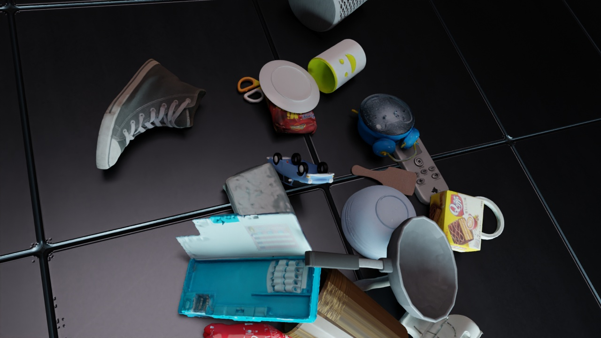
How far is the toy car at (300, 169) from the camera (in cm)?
78.4
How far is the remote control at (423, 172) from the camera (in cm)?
92.1
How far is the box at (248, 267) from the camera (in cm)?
65.4
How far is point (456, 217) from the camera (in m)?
0.823
